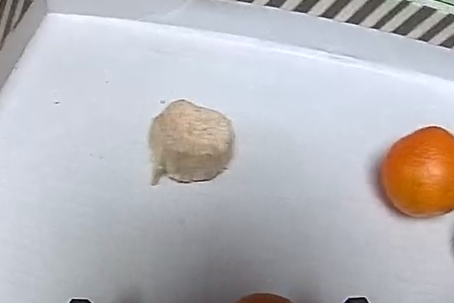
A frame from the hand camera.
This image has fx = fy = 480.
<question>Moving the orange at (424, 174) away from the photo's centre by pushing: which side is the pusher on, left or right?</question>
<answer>Left</answer>
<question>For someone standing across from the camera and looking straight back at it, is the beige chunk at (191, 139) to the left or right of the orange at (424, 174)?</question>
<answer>Right</answer>
